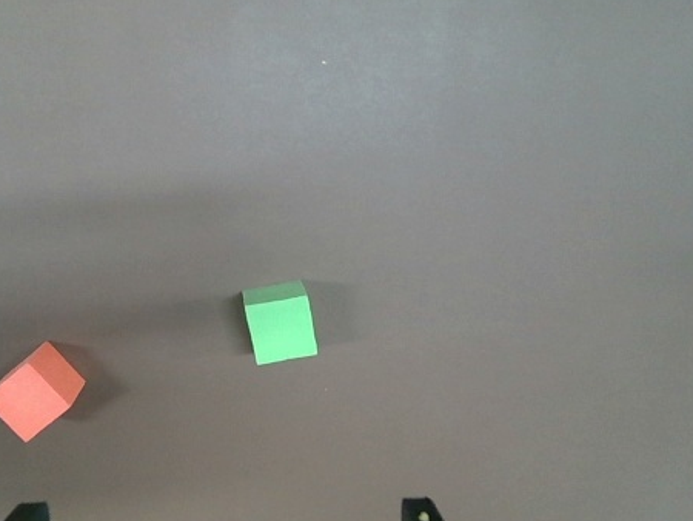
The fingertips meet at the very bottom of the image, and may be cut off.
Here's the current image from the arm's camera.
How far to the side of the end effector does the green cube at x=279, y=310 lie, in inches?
Best guess: 1.0in to the right.
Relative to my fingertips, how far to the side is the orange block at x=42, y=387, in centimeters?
Roughly 19.8cm to the left.
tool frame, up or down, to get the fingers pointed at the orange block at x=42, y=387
The gripper should go down.
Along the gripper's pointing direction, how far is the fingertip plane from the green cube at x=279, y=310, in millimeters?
About 389mm.
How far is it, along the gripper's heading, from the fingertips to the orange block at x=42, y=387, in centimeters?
Around 39.4cm forward.
